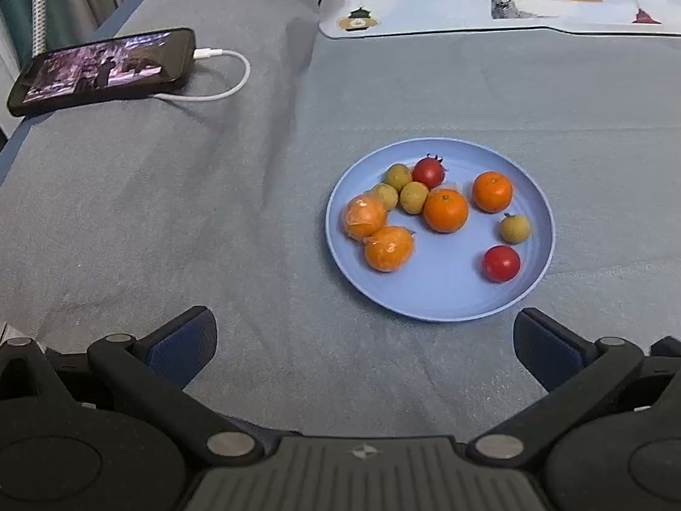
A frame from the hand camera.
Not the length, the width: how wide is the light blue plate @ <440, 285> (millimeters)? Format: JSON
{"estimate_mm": 200}
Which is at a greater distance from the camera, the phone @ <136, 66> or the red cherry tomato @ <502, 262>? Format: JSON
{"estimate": "red cherry tomato"}
